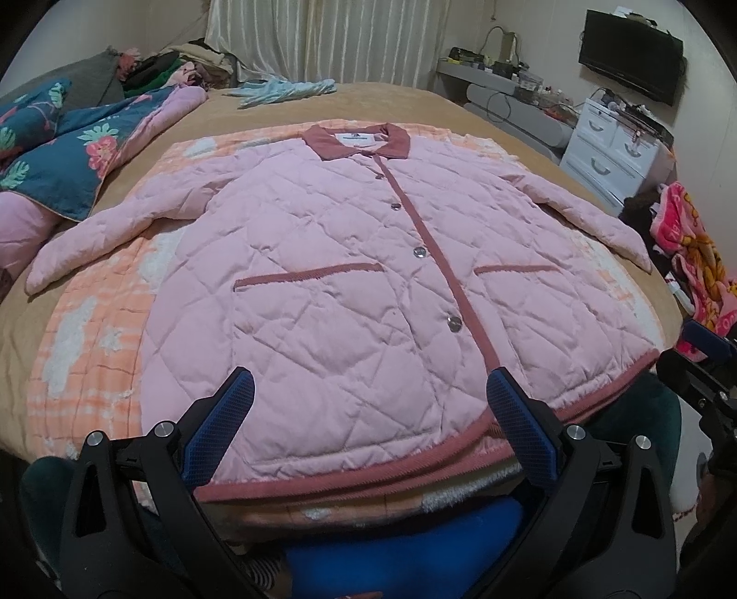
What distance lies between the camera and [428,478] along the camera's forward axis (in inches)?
7.05

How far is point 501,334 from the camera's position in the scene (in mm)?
237

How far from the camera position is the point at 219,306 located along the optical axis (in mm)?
226

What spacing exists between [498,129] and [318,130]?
0.83m

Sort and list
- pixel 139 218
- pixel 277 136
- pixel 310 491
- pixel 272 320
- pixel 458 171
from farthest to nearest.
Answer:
pixel 277 136 → pixel 458 171 → pixel 139 218 → pixel 272 320 → pixel 310 491

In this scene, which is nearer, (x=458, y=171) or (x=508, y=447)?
(x=508, y=447)

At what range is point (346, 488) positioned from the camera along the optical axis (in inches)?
6.59

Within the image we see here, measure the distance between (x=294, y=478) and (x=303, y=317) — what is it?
126 mm

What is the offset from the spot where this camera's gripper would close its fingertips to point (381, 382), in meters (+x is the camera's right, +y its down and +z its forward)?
(0.010, 0.031, 0.070)

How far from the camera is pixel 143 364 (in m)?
0.18

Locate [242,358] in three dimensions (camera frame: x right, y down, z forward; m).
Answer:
(-0.097, 0.050, 0.200)

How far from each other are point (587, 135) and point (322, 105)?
1408 millimetres

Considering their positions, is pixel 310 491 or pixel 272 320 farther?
pixel 272 320

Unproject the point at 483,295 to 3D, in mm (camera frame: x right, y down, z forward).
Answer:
(116, 2, 271)

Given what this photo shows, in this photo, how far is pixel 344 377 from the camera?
0.20 meters

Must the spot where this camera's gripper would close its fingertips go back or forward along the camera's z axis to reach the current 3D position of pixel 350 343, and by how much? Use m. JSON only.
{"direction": "forward", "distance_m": 0.085}

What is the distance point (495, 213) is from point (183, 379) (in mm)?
450

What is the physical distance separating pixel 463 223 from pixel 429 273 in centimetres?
12.9

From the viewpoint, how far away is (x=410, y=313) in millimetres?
243

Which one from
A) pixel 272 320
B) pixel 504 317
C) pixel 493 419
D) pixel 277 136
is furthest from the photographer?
pixel 277 136

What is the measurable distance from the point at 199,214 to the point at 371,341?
333 millimetres

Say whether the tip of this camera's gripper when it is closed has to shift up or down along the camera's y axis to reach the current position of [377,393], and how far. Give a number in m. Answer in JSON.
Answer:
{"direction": "down", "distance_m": 0.037}

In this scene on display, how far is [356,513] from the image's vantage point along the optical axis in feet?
0.60

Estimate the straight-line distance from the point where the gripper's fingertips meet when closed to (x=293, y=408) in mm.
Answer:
85

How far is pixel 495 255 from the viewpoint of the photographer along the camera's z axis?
0.32 meters

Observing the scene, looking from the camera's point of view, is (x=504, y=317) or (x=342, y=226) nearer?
(x=504, y=317)

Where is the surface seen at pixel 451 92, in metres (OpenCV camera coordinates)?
(0.871, -2.112, 2.347)
